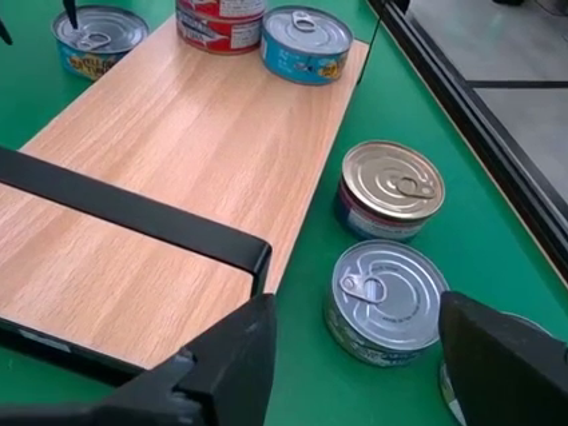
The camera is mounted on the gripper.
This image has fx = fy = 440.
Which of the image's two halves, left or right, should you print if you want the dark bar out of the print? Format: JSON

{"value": "right"}

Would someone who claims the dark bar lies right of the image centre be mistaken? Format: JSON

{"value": "yes"}

